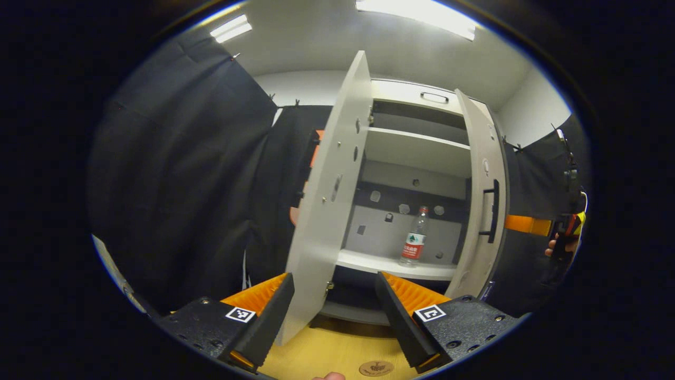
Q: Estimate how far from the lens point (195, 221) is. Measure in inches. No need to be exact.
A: Point (195, 221) sits about 22in away.
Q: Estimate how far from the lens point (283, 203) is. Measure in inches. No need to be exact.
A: Point (283, 203) sits about 38in away.
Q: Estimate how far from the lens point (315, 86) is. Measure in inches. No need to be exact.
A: Point (315, 86) sits about 69in away.
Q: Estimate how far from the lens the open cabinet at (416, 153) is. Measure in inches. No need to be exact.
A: The open cabinet at (416, 153) sits about 22in away.
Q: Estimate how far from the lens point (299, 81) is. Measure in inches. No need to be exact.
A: Point (299, 81) sits about 71in away.
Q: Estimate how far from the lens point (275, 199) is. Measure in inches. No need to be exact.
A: Point (275, 199) sits about 39in away.
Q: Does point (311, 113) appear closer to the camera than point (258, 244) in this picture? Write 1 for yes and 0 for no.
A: 0
